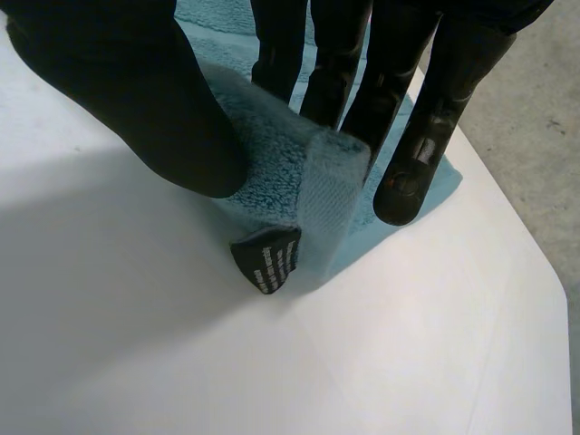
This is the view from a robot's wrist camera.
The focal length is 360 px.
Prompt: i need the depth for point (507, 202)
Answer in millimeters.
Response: 568 millimeters

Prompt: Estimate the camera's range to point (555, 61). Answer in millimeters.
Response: 499 millimeters

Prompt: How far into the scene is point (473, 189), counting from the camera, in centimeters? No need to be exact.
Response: 50 centimeters

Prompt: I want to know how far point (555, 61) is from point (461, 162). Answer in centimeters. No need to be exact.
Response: 19 centimeters

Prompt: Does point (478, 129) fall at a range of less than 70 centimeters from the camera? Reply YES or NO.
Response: YES

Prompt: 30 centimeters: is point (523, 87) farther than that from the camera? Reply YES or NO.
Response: YES

